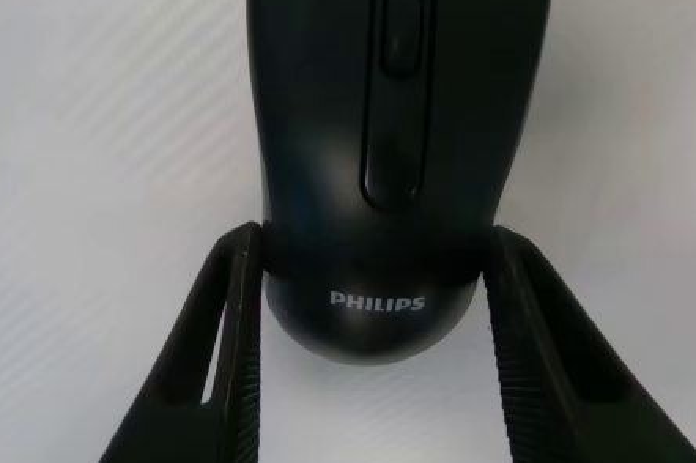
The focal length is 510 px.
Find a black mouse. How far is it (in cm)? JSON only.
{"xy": [396, 60], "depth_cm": 9.2}
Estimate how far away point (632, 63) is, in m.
0.134
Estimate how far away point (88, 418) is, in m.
0.191
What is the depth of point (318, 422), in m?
0.191
